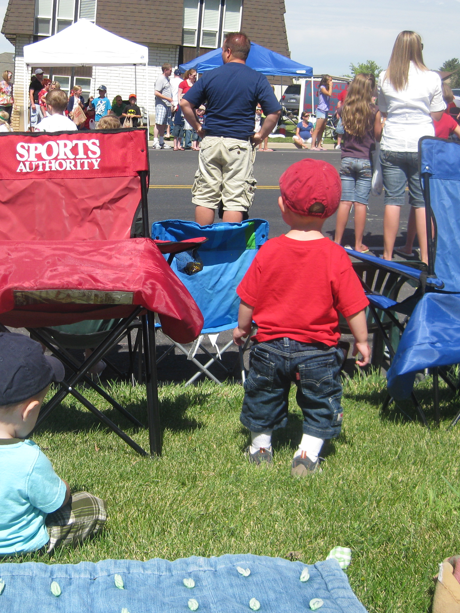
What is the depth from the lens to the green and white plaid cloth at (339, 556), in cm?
239.6
